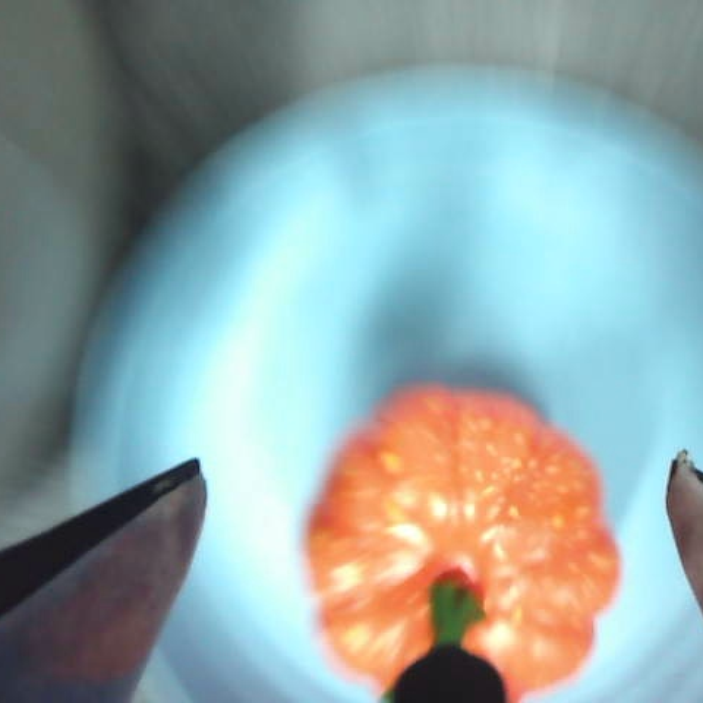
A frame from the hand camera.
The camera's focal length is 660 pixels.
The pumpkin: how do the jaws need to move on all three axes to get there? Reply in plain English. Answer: 0.6 centimetres to the right, 2.0 centimetres down and 0.5 centimetres forward, relative to the hand.
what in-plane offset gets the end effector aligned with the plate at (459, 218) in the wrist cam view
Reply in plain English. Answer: 0.6 centimetres to the right and 3.7 centimetres up to line up with the plate.
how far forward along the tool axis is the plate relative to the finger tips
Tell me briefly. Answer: Close to 8.6 centimetres.
